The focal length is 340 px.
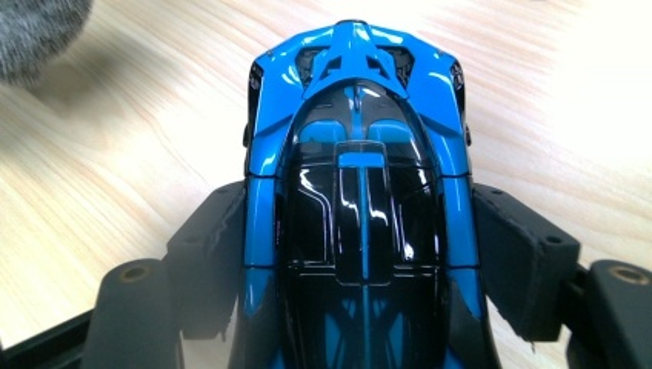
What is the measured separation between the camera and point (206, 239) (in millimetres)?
63

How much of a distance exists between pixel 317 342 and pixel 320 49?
7.8 centimetres

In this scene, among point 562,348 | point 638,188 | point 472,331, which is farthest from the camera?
point 638,188

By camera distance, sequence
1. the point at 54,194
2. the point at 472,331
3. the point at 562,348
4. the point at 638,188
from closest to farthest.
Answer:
the point at 472,331 < the point at 562,348 < the point at 638,188 < the point at 54,194

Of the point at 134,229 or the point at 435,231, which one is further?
the point at 134,229

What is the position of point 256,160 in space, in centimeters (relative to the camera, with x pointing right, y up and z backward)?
(-1.7, 0.6, -8.3)

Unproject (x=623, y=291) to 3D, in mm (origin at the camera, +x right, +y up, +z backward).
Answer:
(48, -17, -54)

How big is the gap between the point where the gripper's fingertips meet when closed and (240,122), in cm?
11.4

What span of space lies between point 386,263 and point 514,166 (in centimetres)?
13.2

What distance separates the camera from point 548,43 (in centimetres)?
20.9

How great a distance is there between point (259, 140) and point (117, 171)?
0.146 m

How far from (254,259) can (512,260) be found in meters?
0.057

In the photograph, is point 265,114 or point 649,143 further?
point 649,143

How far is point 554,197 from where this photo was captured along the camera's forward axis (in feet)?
0.543

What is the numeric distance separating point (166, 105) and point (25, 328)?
135mm

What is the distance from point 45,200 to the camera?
0.607 ft

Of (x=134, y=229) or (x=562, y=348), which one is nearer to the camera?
(x=562, y=348)

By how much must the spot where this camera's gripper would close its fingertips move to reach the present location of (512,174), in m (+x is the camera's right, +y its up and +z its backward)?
(0.088, 0.011, -0.060)

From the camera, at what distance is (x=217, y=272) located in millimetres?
67

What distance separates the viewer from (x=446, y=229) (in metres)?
0.079

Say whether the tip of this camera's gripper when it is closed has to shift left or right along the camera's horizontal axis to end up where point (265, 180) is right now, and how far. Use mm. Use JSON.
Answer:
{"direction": "left", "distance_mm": 23}

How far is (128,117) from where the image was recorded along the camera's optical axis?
8.16 inches

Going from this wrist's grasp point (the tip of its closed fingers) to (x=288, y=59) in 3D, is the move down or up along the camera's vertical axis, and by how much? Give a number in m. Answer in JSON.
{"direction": "up", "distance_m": 0.042}

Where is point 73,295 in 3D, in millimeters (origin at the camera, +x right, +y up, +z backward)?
(-122, -54, -161)

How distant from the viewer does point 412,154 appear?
0.080 metres

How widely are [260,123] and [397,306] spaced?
5.6cm

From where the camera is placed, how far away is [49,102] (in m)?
0.218
